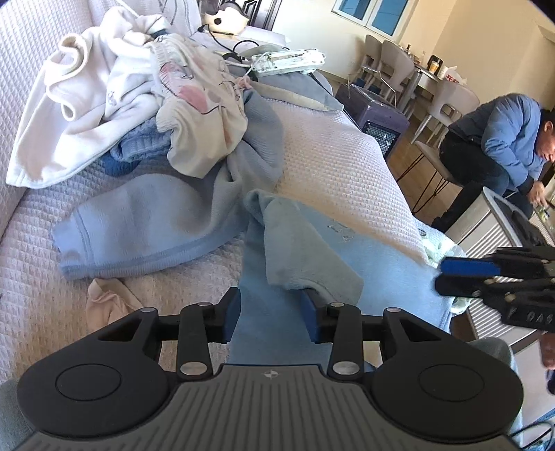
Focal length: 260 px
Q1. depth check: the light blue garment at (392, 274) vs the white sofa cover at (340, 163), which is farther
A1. the white sofa cover

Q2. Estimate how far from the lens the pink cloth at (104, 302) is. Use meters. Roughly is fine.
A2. 0.19 m

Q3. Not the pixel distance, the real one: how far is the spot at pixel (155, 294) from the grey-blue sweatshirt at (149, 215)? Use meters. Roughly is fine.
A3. 0.07 m

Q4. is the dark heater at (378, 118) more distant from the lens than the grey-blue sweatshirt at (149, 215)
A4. yes

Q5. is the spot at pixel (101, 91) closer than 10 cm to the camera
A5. no

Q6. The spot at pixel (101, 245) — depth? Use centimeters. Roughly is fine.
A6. 19 cm

